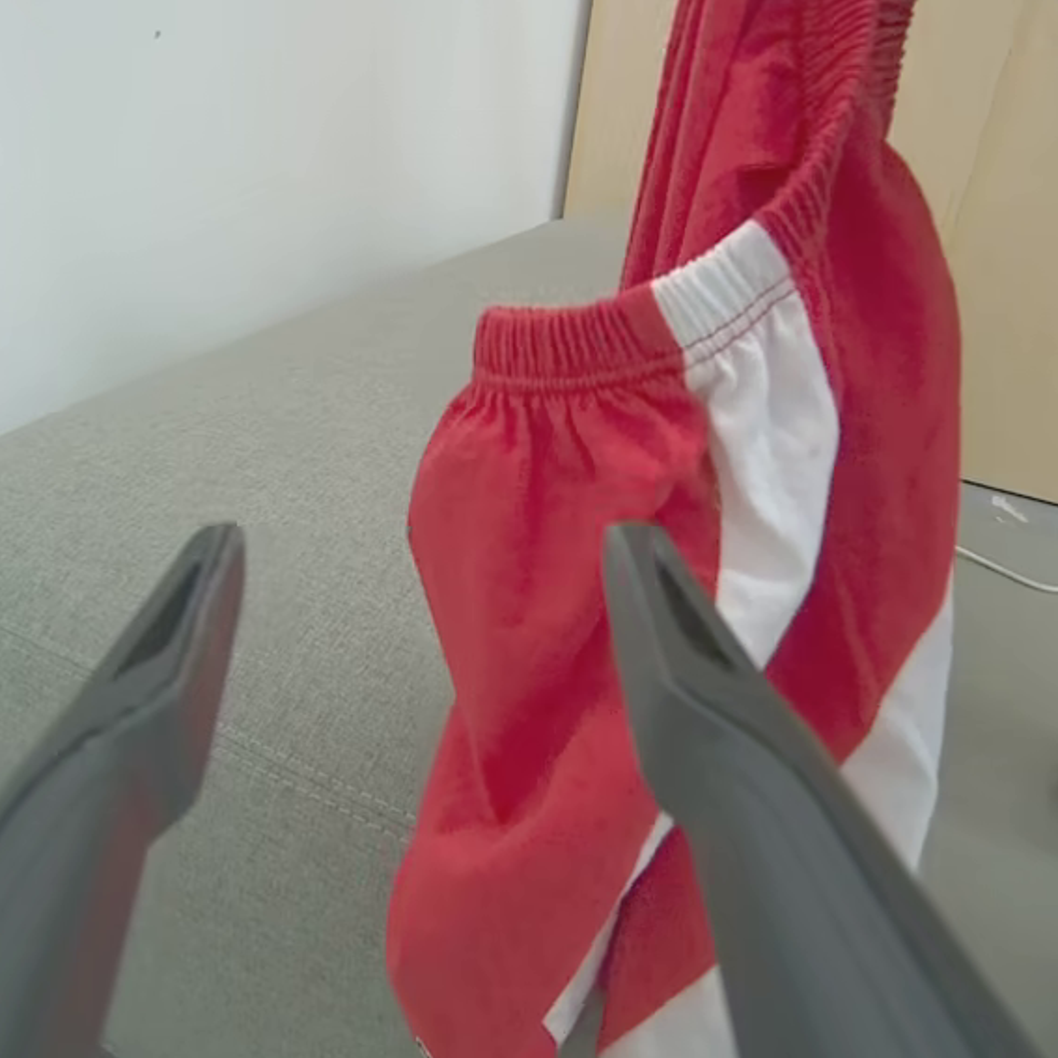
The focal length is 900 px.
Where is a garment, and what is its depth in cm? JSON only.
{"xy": [719, 403], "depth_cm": 18.6}
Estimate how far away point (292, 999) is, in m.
0.359
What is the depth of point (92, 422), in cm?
54.8
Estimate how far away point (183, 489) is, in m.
0.478
